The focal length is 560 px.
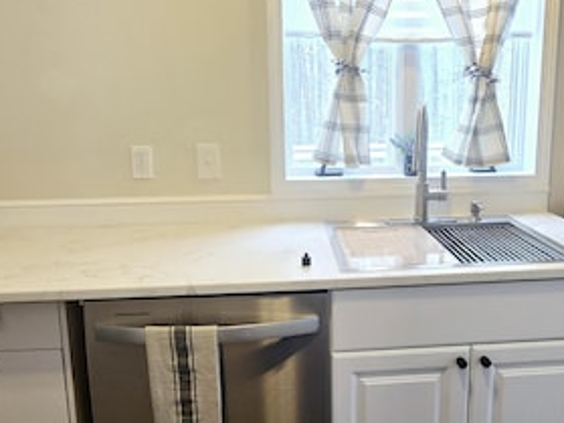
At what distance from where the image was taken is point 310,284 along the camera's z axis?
1423 mm

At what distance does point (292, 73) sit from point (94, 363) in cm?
117

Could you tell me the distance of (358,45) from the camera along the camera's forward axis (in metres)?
1.93

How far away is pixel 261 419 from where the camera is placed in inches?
59.3

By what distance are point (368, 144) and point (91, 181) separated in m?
1.00

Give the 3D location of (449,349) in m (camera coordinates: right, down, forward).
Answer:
(0.46, 0.38, 1.50)

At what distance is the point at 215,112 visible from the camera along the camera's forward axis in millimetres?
2010

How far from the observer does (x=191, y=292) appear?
1.42 metres

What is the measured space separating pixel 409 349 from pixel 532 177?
3.22 ft

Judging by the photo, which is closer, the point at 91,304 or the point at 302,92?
the point at 91,304

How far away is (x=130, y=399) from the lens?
4.92 ft

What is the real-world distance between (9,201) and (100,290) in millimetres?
843

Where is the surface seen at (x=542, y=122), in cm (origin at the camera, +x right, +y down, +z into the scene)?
(98, -33, 202)

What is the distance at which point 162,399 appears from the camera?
57.1 inches

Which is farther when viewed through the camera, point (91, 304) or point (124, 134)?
point (124, 134)

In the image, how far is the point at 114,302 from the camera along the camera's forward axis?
1.44 metres

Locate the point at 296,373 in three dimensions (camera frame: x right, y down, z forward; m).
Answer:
(0.04, 0.43, 1.49)

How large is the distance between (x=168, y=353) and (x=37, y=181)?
0.96 meters

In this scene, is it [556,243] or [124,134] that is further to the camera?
[124,134]

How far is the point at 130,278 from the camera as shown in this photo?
4.84ft

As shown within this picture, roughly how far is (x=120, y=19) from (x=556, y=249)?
62.9 inches
